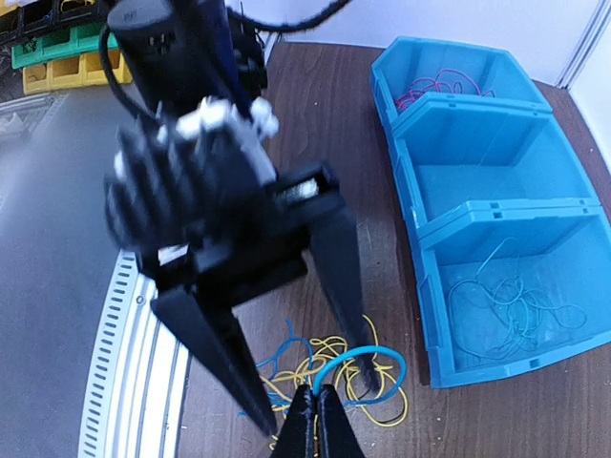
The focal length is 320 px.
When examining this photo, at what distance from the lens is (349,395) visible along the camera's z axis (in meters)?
0.302

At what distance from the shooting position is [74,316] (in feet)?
1.088

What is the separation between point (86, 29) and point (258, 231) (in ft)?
2.106

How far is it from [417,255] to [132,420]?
36.9 centimetres

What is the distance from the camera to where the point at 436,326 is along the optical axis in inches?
11.21

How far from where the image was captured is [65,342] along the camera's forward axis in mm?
314

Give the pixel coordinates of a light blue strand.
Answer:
(381, 349)

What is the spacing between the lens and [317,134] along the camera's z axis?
1.535ft

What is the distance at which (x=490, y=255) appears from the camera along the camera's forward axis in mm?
352

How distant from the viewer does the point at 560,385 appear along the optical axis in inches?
11.36

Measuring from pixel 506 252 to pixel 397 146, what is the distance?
0.628ft

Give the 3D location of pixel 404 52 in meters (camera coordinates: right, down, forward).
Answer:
(0.143, -0.264, 0.431)

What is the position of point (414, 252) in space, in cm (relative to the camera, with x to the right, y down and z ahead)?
(11.4, 2.8, 34.2)

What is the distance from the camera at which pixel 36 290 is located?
0.344m

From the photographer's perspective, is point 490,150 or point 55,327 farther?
point 490,150

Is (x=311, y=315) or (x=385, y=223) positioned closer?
(x=311, y=315)

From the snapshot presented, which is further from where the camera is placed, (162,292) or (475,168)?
(475,168)

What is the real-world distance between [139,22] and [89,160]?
18.16 inches
